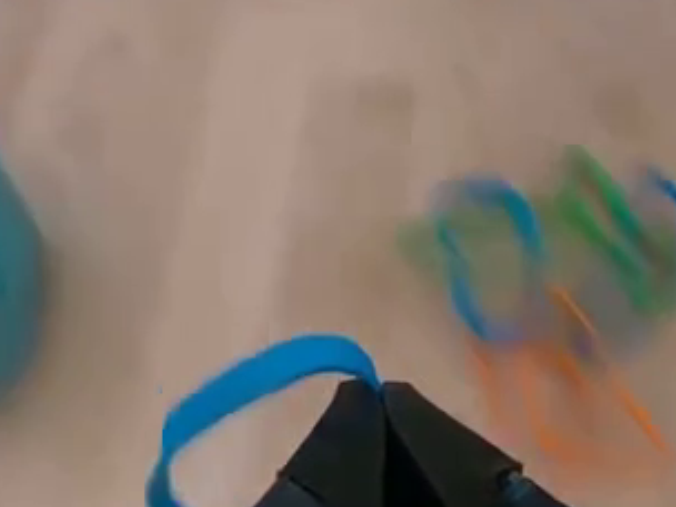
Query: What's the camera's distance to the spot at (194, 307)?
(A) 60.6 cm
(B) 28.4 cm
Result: B
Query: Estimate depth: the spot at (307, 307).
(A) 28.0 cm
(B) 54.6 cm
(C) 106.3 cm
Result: A
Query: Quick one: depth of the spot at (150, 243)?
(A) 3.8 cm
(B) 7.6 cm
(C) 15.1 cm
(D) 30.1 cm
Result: D
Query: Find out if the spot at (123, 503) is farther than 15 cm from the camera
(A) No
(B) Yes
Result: B
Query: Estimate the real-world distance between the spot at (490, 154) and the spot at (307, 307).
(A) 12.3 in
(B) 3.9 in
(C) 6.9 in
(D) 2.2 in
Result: B
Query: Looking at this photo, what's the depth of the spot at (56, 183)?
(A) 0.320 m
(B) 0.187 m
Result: A
